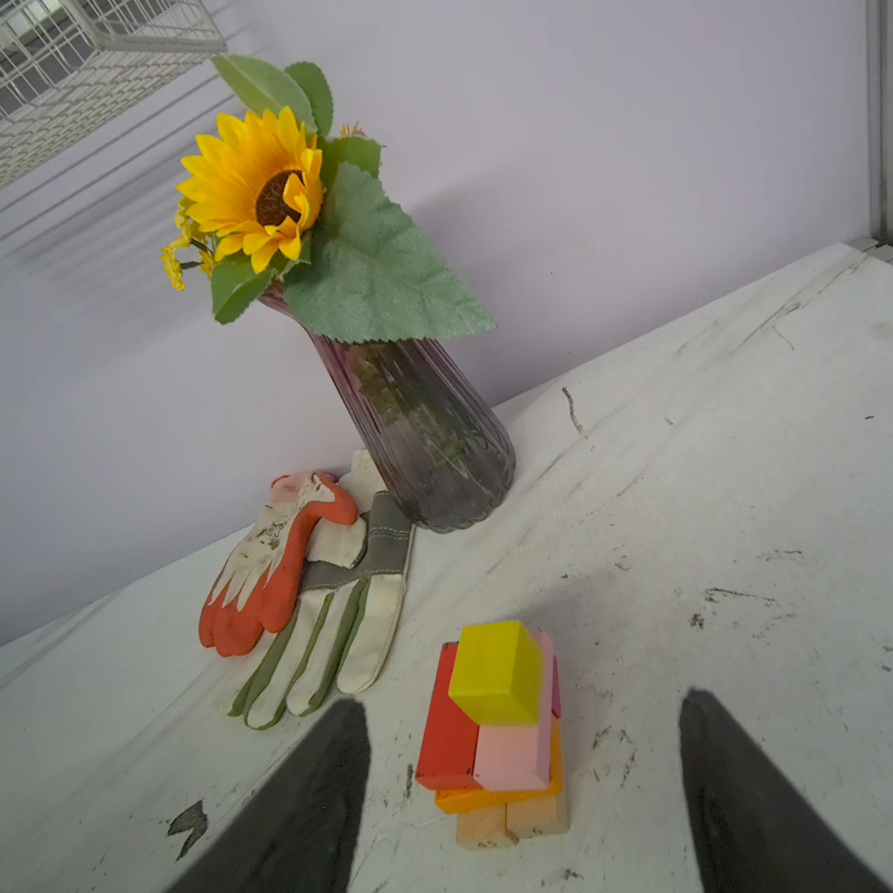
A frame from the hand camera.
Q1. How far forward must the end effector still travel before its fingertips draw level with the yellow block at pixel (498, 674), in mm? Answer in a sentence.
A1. The yellow block at pixel (498, 674) is 80 millimetres ahead.

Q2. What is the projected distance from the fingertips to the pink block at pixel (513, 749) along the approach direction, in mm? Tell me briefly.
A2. Roughly 72 millimetres.

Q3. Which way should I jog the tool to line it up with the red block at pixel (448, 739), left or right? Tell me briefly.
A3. Hmm, left.

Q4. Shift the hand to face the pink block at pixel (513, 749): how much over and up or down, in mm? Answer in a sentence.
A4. Adjust 0 millimetres to the right and 121 millimetres down.

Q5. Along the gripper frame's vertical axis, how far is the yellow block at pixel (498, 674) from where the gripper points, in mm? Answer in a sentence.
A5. In the tool frame, the vertical correction needed to align with the yellow block at pixel (498, 674) is 88 millimetres down.

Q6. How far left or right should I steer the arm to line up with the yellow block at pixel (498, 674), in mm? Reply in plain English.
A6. Roughly 6 millimetres to the left for the yellow block at pixel (498, 674).

